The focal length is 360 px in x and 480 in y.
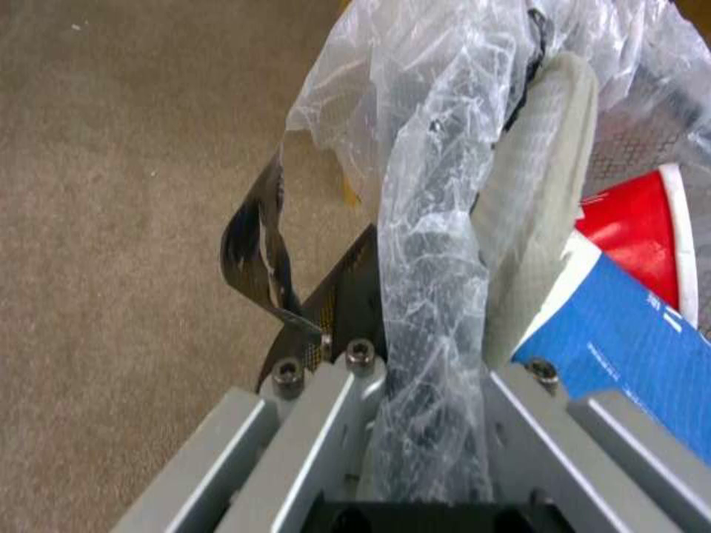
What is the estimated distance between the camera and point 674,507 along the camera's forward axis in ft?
0.211

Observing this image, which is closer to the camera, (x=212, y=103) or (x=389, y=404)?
(x=389, y=404)

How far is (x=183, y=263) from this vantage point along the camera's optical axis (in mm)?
493

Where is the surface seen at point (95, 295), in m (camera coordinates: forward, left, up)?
(0.441, 0.321, -0.024)

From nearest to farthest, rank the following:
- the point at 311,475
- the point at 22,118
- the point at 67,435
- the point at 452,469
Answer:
the point at 311,475, the point at 452,469, the point at 67,435, the point at 22,118

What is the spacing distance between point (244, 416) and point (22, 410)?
0.443m

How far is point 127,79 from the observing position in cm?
59.5

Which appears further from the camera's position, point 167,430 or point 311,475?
point 167,430

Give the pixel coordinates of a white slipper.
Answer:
[541, 200]

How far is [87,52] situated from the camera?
0.596 meters

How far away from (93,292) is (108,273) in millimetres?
25

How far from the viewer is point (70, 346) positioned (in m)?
0.410

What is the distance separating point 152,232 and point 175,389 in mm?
178

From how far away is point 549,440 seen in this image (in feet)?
0.237

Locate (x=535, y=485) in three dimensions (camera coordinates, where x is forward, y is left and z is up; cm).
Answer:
(7.7, -3.8, -3.5)

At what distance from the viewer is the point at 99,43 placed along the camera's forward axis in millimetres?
610

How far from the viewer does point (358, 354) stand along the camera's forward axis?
103 mm

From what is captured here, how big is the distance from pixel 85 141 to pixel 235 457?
24.02 inches
